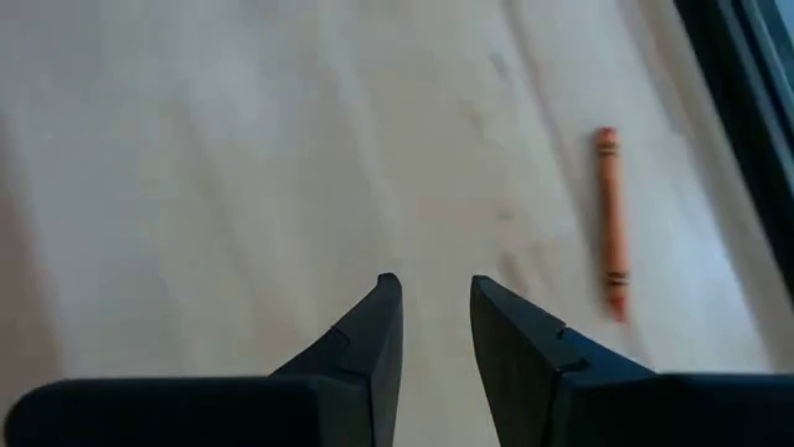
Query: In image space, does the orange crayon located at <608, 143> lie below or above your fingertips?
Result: above
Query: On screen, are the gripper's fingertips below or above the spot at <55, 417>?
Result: above
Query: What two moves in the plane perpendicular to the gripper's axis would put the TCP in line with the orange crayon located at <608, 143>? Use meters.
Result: right: 0.086, then up: 0.025
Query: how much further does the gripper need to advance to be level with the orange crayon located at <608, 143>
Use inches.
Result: 3.7
